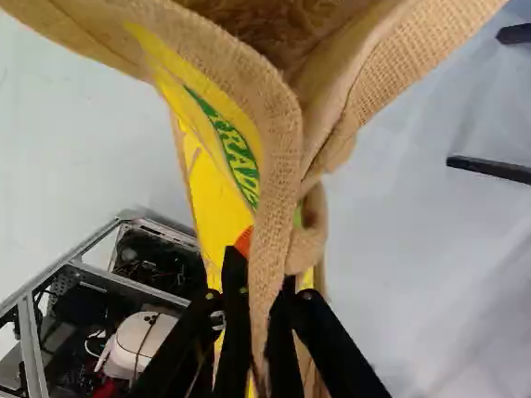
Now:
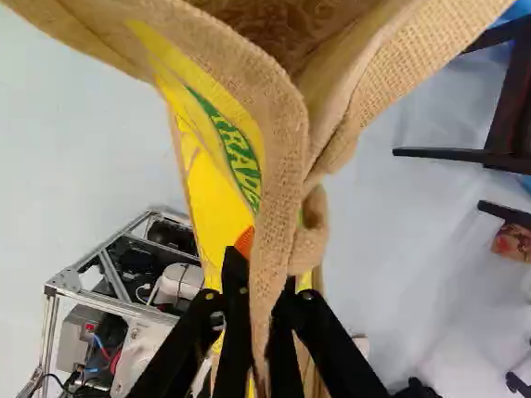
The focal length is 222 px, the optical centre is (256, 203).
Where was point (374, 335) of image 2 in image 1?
[384, 365]
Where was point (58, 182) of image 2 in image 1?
[10, 169]
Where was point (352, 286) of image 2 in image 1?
[366, 315]
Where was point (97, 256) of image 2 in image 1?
[16, 307]
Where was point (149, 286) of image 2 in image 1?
[104, 337]
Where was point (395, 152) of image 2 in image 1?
[449, 162]
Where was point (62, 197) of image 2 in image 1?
[17, 188]
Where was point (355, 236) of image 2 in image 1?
[379, 260]
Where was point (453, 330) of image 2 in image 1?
[471, 365]
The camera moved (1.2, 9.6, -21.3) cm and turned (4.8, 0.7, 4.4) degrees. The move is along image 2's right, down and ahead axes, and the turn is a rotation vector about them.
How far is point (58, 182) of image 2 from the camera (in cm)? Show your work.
In image 1: (10, 169)
Lens distortion: too large to triangulate
Depth by eye: about 89.2 cm
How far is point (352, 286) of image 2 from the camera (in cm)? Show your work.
In image 1: (366, 315)
Lens distortion: small
Without the rotation = (366, 315) rotated by (-4.8, -0.7, -4.4) degrees = (377, 329)
Shift in y = 329 - 286 = 43 px
Pixels from centre = 329 - 203 = 126 px
Depth = (focal length * move down - pixels from centre * move ahead) / shift = (222 * 9.6 - 126 * (-21.3)) / 43 = (2131.2 - (-2683.8)) / 43 = 4815 / 43 = 112.0 cm
